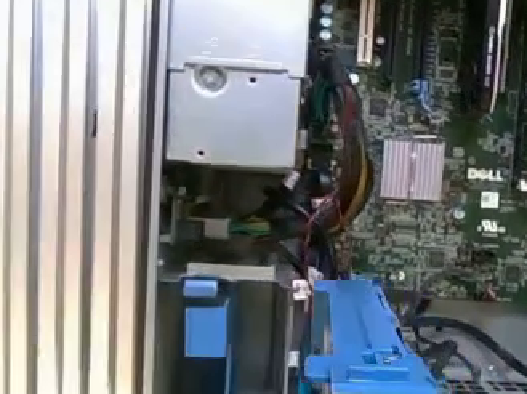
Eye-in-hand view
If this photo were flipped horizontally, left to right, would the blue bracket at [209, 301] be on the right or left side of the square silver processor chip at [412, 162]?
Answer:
Right.
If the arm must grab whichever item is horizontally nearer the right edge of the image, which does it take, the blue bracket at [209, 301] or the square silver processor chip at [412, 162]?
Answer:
The square silver processor chip.
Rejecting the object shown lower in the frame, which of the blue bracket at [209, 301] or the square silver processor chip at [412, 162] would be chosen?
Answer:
The square silver processor chip.
